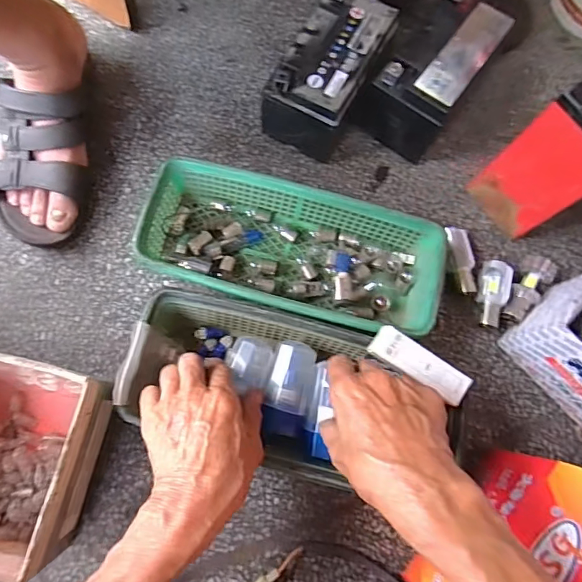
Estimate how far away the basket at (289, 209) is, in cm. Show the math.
Edges: (143, 207), (442, 291)
Actual size ≈ 31.4 cm
Apparent size = √((442 - 143)² + (291 - 207)²) = 311 px
Focal length ≈ 450 px
Depth = focal length × actual size / apparent size = 450 × 31.4 / 311 = 45.4 cm
